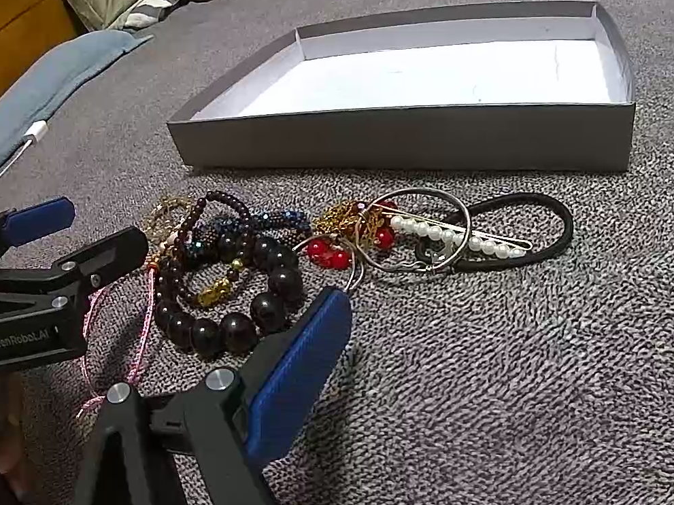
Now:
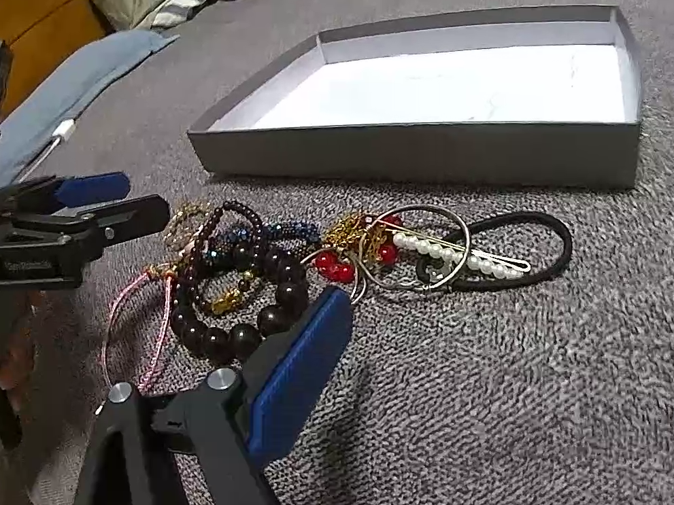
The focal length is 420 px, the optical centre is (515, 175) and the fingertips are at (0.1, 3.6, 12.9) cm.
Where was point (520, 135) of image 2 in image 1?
[517, 118]
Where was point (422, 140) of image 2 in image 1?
[414, 125]
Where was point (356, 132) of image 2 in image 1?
[346, 117]
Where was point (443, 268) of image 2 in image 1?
[443, 250]
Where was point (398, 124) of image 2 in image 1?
[390, 108]
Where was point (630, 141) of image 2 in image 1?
[624, 122]
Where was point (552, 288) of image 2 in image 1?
[558, 265]
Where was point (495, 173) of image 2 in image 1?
[489, 158]
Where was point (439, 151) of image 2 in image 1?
[430, 136]
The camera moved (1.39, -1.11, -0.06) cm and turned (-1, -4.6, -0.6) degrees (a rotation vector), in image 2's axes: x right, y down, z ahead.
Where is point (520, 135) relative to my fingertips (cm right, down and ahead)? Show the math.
Match in image 1: (517, 118)
Lens distortion: small
Corrected for the turn = (517, 118) rotated by (1, 4.6, 0.6) degrees = (551, 110)
Shift in x = 551 - 520 = 31 px
Pixels from centre = 551 - 515 = 36 px
Depth = (focal length · move right - pixels from centre · move ahead) / shift = (420 · 1.39 - 36 · (-0.06)) / 31 = (583.8 - (-2.16)) / 31 = 585.96 / 31 = 18.9 cm
Right of the camera = (x - centre x) · depth / focal length = (520 - 515) · 18.9 / 420 = 0.2 cm
Down from the camera = (y - centre y) · depth / focal length = (135 - 175) · 18.9 / 420 = -1.8 cm
From the fingertips = (right, down, depth) - fingertips = (0.2, -1.8, 18.9) - (0.1, 3.6, 12.9) = (0.1, -5.4, 6.0) cm
Between the fingers? no
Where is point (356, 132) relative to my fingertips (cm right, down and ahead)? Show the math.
Match in image 1: (346, 117)
Lens distortion: small
Corrected for the turn = (346, 117) rotated by (1, 4.6, 0.6) degrees = (384, 110)
Shift in x = 384 - 356 = 28 px
Pixels from centre = 384 - 515 = -131 px
Depth = (focal length · move right - pixels from centre · move ahead) / shift = (420 · 1.39 - (-131) · (-0.06)) / 28 = (583.8 - 7.86) / 28 = 575.94 / 28 = 20.6 cm
Right of the camera ≈ -8.2 cm
Down from the camera ≈ -2.2 cm
From the fingertips = (right, down, depth) - fingertips = (-8.2, -2.2, 20.6) - (0.1, 3.6, 12.9) = (-8.3, -5.8, 7.7) cm
Between the fingers? no
